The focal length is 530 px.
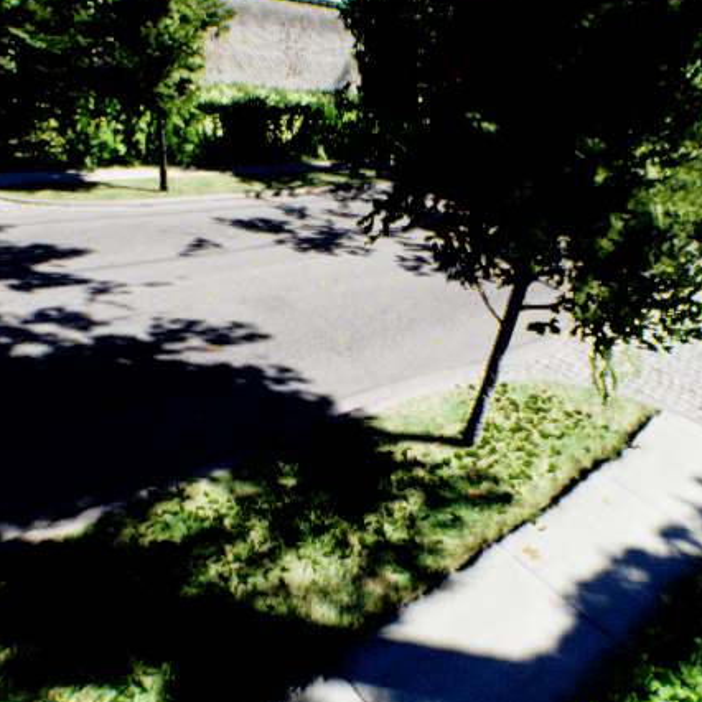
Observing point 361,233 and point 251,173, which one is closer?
point 361,233

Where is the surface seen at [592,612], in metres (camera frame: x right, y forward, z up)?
(1.83, 3.97, -1.99)

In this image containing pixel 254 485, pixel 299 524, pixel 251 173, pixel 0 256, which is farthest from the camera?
pixel 251 173

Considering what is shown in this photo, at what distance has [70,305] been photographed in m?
7.47

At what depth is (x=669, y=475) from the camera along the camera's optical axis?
218 inches

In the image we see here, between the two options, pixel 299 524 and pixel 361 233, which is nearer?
pixel 299 524

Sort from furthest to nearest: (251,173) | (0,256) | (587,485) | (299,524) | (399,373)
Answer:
1. (251,173)
2. (0,256)
3. (399,373)
4. (587,485)
5. (299,524)

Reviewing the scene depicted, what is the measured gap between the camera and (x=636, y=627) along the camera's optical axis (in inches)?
154

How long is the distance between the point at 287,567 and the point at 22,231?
903 cm

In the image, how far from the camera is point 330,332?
303 inches

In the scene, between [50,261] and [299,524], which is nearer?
[299,524]

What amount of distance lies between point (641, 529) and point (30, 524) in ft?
17.3

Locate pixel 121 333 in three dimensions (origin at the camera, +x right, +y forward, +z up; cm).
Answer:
(-307, 697, 22)

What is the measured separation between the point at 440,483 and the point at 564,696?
197 cm

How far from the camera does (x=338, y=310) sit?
8357mm

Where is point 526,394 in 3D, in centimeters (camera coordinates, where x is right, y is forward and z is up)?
(218, 661, -56)

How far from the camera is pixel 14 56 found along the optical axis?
13.2m

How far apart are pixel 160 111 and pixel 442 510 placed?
11.3 m

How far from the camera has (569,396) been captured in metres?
6.69

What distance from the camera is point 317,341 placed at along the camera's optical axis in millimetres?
7414

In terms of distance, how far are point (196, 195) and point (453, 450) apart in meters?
10.2

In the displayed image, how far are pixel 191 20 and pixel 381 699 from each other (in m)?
12.0

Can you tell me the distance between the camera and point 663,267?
4361 millimetres
